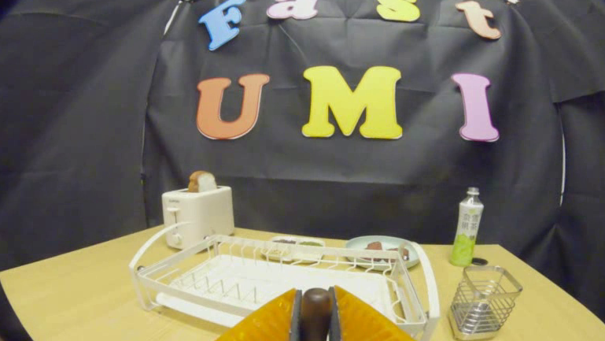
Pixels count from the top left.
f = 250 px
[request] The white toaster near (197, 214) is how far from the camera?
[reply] Around 559 millimeters
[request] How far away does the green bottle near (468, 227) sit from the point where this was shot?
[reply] Around 483 millimeters
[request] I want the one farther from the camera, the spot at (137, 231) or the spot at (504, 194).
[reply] The spot at (137, 231)
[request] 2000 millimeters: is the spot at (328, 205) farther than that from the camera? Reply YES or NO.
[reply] NO
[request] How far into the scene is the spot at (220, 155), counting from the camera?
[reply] Around 943 millimeters
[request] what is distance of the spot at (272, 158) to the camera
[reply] Around 903 millimeters
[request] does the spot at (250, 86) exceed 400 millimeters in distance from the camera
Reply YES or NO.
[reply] YES
